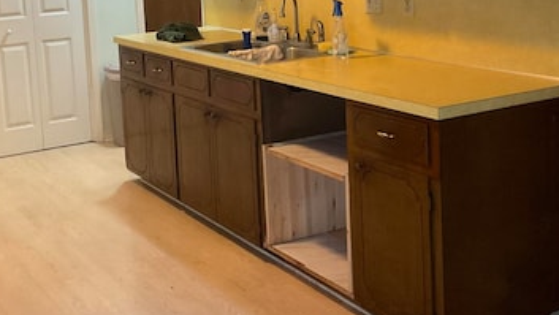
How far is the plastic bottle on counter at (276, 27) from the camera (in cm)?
413.7
